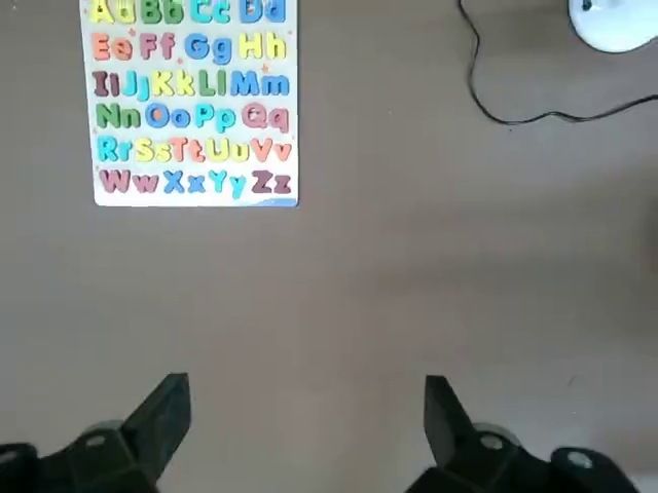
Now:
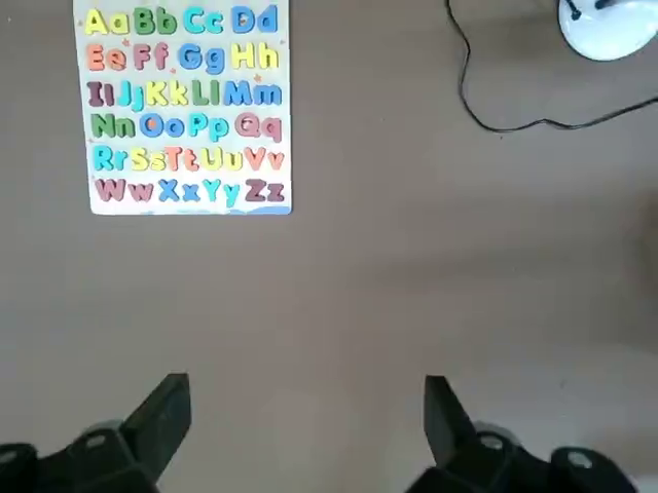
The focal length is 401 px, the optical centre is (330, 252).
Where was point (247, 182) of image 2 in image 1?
[253, 173]
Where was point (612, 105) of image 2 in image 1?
[622, 97]
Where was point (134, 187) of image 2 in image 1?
[138, 178]
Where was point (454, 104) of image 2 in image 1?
[464, 95]
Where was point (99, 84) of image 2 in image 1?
[104, 74]
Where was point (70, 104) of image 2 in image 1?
[74, 94]
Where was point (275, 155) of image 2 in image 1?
[281, 146]
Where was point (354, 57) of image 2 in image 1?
[362, 47]
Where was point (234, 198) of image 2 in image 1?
[241, 190]
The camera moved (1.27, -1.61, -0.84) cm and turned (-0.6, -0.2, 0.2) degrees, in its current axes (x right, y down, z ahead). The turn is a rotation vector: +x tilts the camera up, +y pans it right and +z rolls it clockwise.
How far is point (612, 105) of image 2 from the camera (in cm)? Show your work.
Match in image 1: (622, 97)
Lens distortion: small
With the camera's turn undone = (622, 97) rotated by (0.6, 0.2, -0.2) degrees = (625, 91)
Parallax in y = 91 - 105 = -14 px
Pixels from centre = 91 - 252 = -161 px
Depth = (focal length × move down - pixels from centre × move ahead) / parallax = (401 × (-1.61) - (-161) × (-0.84)) / (-14) = (-645.61 - 135.24) / (-14) = -780.85 / (-14) = 55.8 cm
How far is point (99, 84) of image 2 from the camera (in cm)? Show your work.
Match in image 1: (104, 74)
Lens distortion: small
With the camera's turn undone = (104, 74) rotated by (0.6, 0.2, -0.2) degrees = (104, 70)
Parallax in y = 70 - 84 = -14 px
Pixels from centre = 70 - 252 = -182 px
Depth = (focal length × move down - pixels from centre × move ahead) / parallax = (401 × (-1.61) - (-182) × (-0.84)) / (-14) = (-645.61 - 152.88) / (-14) = -798.49 / (-14) = 57.0 cm
